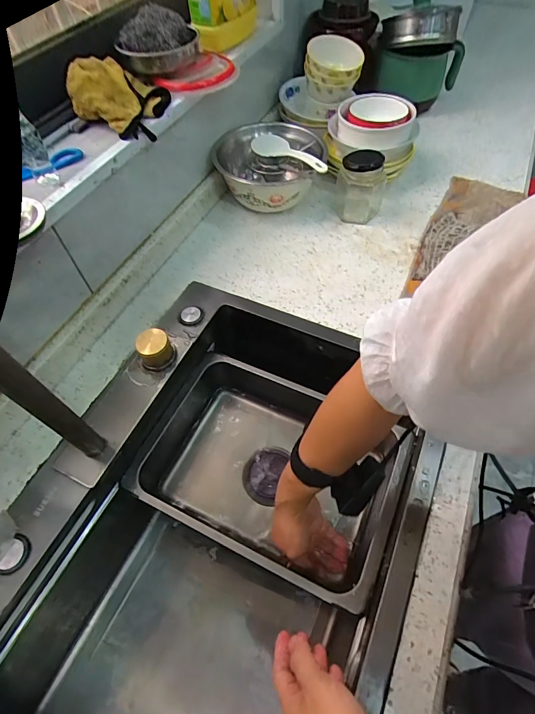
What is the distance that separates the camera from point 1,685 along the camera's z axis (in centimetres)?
49.7

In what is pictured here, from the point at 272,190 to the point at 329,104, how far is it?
310 mm

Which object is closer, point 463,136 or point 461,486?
point 461,486

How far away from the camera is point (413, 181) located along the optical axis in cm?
80.5

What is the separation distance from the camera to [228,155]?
715 millimetres

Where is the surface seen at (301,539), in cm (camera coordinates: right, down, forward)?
(4.2, 22.7, 47.5)

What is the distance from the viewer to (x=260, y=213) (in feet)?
2.443

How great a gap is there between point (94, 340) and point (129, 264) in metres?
0.132

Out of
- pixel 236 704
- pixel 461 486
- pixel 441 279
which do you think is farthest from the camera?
pixel 236 704

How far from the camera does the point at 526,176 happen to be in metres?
0.806

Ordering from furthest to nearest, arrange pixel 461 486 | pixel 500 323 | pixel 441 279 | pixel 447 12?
pixel 447 12 > pixel 461 486 > pixel 441 279 > pixel 500 323

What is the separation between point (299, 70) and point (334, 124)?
7.28 inches

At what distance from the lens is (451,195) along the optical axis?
0.774 m

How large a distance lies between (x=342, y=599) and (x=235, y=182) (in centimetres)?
64.6

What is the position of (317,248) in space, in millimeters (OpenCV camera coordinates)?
(90, -198, 697)

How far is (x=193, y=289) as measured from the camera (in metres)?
0.646

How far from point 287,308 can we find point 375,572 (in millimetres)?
384

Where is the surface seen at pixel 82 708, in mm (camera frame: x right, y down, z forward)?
(-254, 481, 524)

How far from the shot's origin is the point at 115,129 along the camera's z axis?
53.7 cm

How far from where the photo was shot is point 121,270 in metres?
0.601

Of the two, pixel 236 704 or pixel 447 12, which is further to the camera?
pixel 447 12

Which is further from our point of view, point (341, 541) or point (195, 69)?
point (195, 69)

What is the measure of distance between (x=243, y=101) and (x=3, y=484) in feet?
2.570
